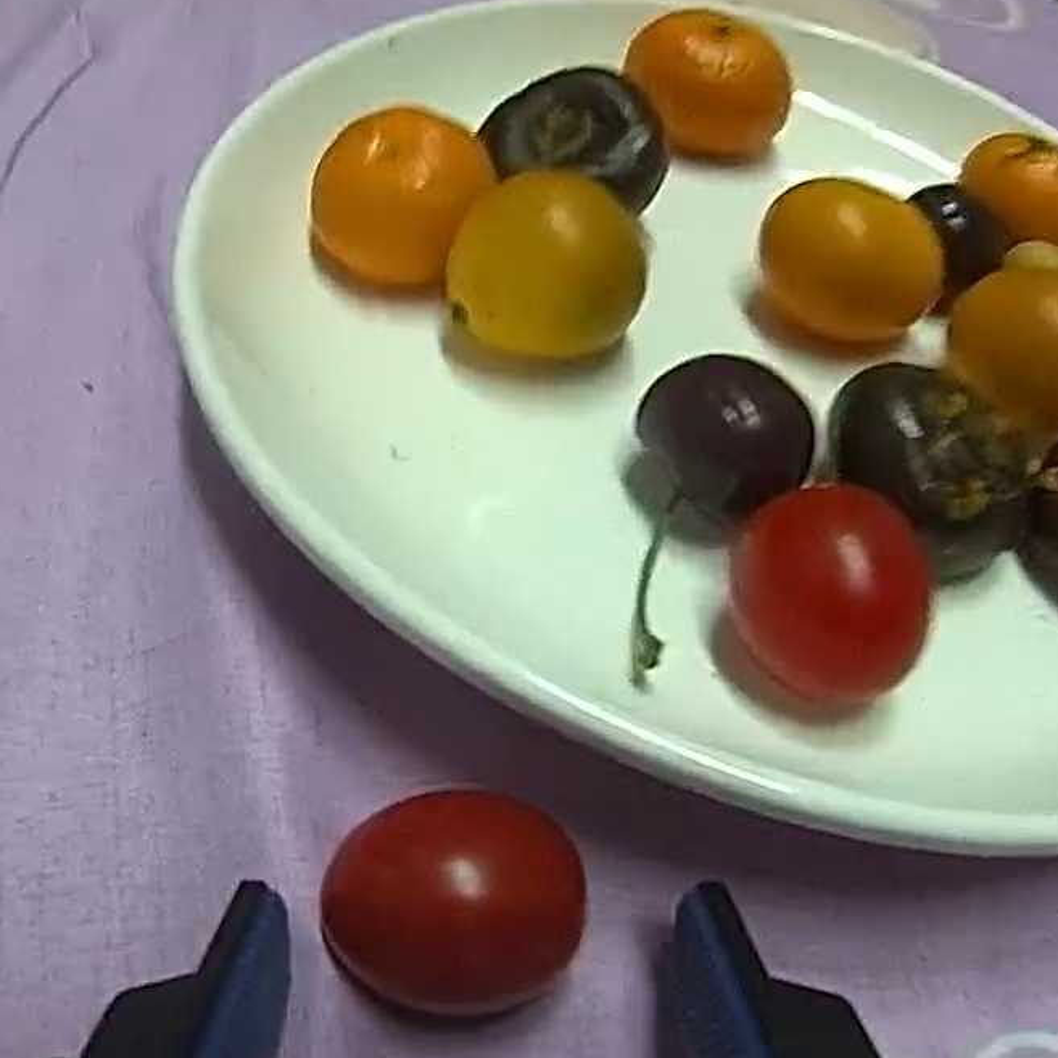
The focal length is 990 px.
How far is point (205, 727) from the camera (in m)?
0.15
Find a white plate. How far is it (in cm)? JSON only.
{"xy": [446, 500], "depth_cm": 16.5}
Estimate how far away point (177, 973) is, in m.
0.12
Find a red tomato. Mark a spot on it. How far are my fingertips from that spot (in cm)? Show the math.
Where the fingertips would meet: pixel (474, 909), depth ≈ 13.1 cm
Red tomato: pixel (454, 900), depth ≈ 11.2 cm
Ahead = object depth - fingertip depth = 11.2 - 13.1 = -1.9 cm
Right of the fingertips ≈ -0.2 cm
Down from the fingertips ≈ -0.6 cm
Straight-line distance = sqrt(ahead^2 + right^2 + down^2) = sqrt((-1.9)^2 + (-0.2)^2 + (-0.6)^2) = 2.0 cm
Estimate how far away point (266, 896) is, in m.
0.11
